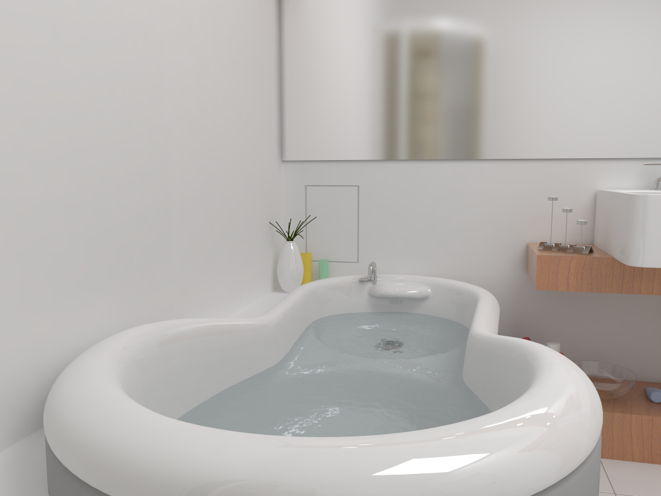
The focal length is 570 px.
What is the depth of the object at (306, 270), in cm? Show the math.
Edge pixels: (306, 252), (307, 283)
Physical span ≈ 13.5 cm
Span in the image = √((307 − 306)² + (283 − 252)²) = 31 px
Distance from the camera = focal length × physical span / span in the image = 570 × 13.5 / 31 = 248.2 cm
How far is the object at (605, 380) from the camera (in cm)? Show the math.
Edge pixels: (576, 363), (635, 374)
Physical span ≈ 22.3 cm
Span in the image = √((635 − 576)² + (374 − 363)²) = 60 px
Distance from the camera = focal length × physical span / span in the image = 570 × 22.3 / 60 = 211.8 cm
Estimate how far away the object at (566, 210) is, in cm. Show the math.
Edge pixels: (554, 196), (554, 251)
Physical span ≈ 19.7 cm
Span in the image = 251 − 196 = 55 px
Distance from the camera = focal length × physical span / span in the image = 570 × 19.7 / 55 = 204.2 cm
